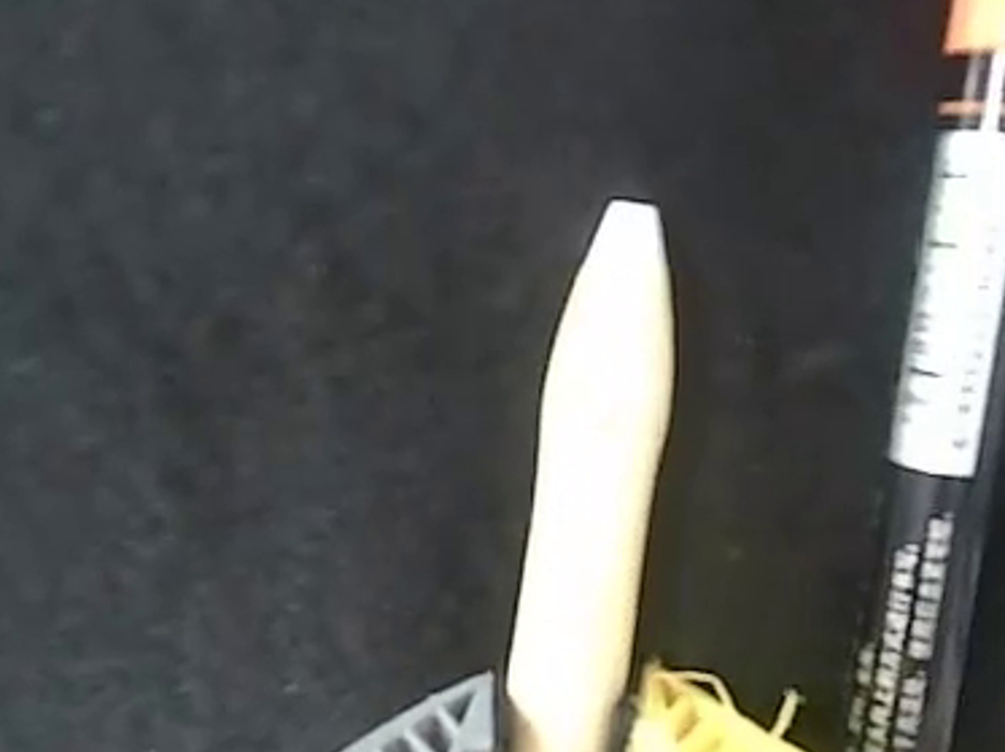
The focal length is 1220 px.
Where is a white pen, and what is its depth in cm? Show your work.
Pixel: (612, 359)
Opposite edges: (511, 659), (628, 674)
Size in pixels = √((628 − 511)² + (674 − 659)²) = 118 px
Real size ≈ 1.1 cm
Depth = focal length × real size / size in pixels = 1220 × 1.1 / 118 = 11.4 cm
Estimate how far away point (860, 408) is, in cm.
10.9
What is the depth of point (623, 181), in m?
0.105
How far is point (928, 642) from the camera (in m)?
0.113
